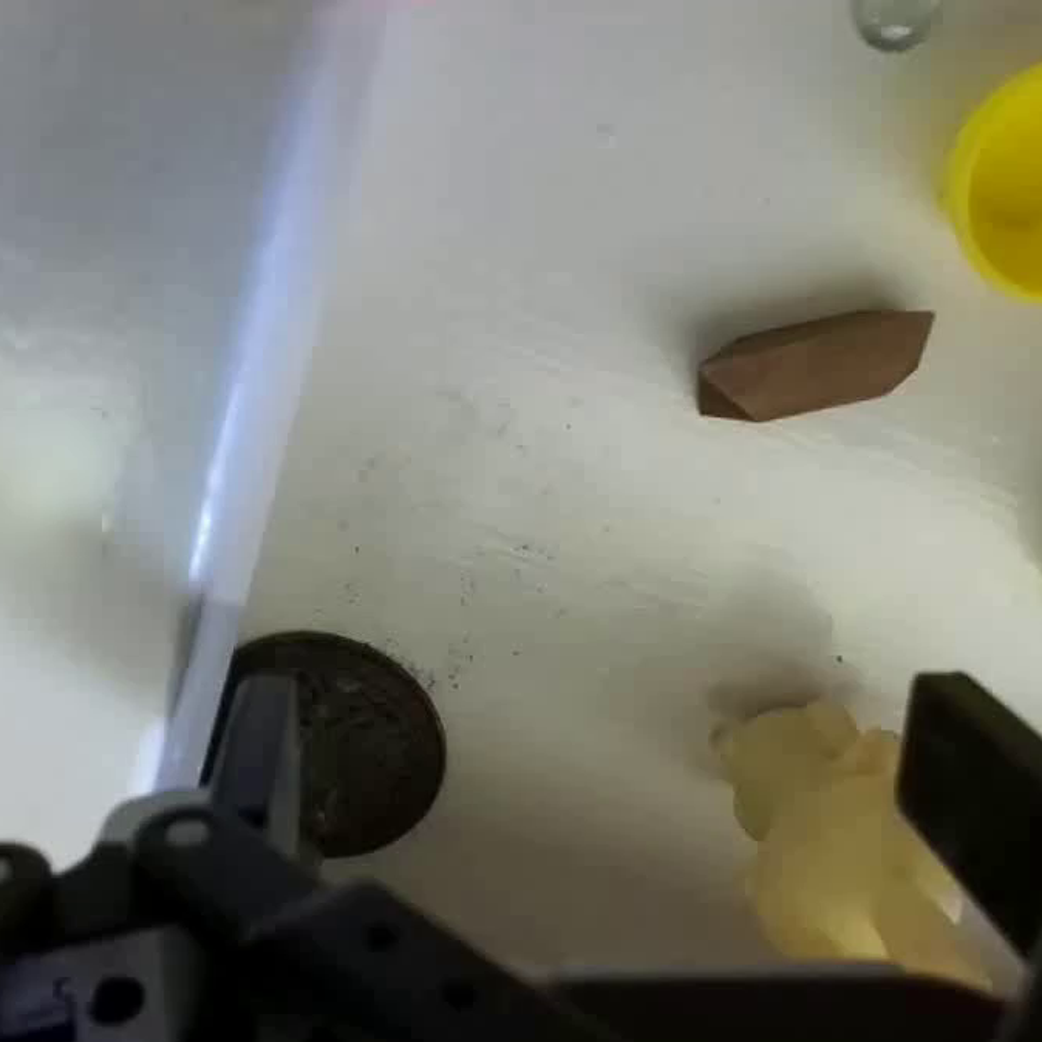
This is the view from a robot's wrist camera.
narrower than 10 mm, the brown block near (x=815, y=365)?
No.
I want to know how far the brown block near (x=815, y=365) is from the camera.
Approximately 325 mm.
